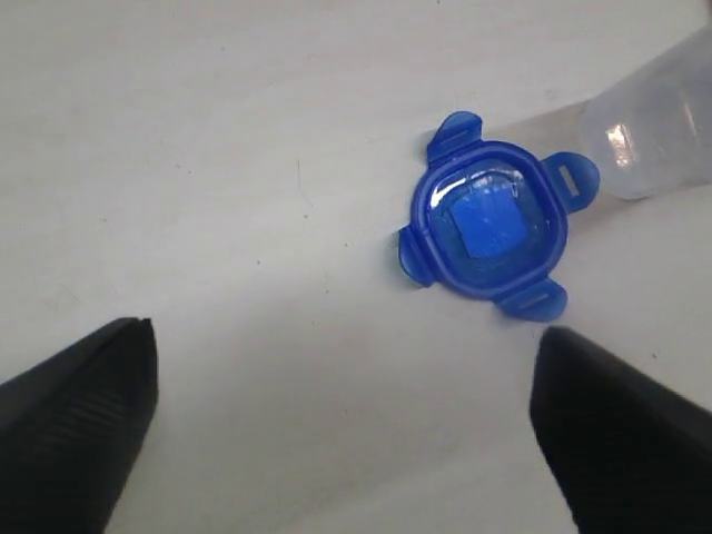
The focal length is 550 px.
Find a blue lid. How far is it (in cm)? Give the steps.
Pixel: (485, 233)
Edges: (416, 190), (565, 238)
Span in pixels = sqrt((565 - 416)^2 + (238 - 190)^2) = 157 px
True span: about 8.6 cm
Distance = focal length * true span / span in pixels = 550 * 8.6 / 157 = 30.1 cm
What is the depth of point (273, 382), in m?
0.28
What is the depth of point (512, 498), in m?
0.29
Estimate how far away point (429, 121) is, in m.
0.31
